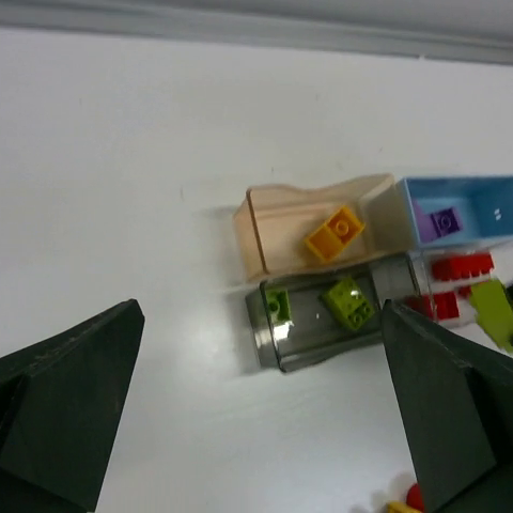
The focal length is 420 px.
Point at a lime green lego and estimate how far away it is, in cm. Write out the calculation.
Position in the image: (352, 309)
Endpoints: (335, 286), (363, 325)
Size in pixels = √((363 - 335)² + (325 - 286)²) = 48 px
Actual size ≈ 4.9 cm
Depth = focal length · actual size / size in pixels = 420 · 4.9 / 48 = 42.9 cm
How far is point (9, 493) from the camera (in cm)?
7.8
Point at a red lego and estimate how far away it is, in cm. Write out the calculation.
Position in the image: (461, 266)
Endpoints: (432, 270), (493, 263)
Size in pixels = √((493 - 432)² + (270 - 263)²) = 61 px
Actual size ≈ 7.2 cm
Depth = focal length · actual size / size in pixels = 420 · 7.2 / 61 = 49.6 cm
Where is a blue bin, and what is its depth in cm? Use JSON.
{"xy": [490, 205], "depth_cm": 51.8}
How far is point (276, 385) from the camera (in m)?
0.404
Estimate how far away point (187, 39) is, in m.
0.457
